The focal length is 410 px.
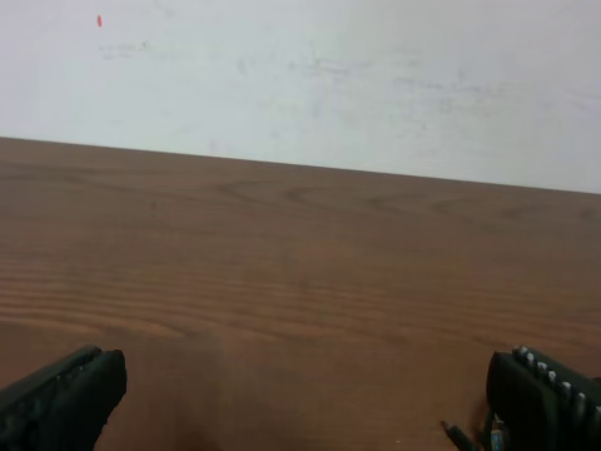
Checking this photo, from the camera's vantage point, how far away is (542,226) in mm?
554

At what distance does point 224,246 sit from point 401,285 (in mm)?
182

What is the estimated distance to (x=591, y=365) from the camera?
33.8cm

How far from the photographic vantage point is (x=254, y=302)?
0.353 m

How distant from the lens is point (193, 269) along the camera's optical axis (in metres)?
0.382

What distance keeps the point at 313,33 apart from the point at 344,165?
0.194 metres

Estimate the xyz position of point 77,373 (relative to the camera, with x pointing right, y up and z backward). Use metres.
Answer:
(-0.042, -0.028, -0.077)

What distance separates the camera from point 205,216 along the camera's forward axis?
1.524 ft

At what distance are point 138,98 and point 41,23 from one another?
13.5cm

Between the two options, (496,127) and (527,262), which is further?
(496,127)

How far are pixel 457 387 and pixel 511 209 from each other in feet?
1.212

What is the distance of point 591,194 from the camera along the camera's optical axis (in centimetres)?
68.2

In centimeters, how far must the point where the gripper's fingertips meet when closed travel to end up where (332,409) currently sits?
20.1

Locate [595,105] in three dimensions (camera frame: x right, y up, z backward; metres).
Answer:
(0.451, 0.183, -0.607)

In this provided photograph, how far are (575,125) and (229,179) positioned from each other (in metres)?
0.539

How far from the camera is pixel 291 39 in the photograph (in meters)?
0.525

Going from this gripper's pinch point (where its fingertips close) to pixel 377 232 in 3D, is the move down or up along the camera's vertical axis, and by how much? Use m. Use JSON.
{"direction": "up", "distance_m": 0.026}

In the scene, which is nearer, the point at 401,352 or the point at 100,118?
the point at 401,352

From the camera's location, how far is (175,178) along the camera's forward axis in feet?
1.749

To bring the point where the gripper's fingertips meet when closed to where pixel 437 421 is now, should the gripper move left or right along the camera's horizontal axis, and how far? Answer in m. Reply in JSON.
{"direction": "right", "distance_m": 0.093}

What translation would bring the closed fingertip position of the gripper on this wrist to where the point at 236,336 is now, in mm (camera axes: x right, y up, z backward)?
(-51, -53, -224)

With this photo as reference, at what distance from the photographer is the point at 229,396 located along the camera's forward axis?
273 mm

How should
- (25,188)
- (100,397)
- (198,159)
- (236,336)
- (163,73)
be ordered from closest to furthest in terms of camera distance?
(100,397) < (236,336) < (25,188) < (163,73) < (198,159)

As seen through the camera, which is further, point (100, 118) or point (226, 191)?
point (100, 118)

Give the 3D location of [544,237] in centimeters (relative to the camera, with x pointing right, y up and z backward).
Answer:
(32.1, -1.6, -52.5)

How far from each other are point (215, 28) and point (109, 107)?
182 mm

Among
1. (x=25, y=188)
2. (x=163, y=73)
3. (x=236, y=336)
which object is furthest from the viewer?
(x=163, y=73)
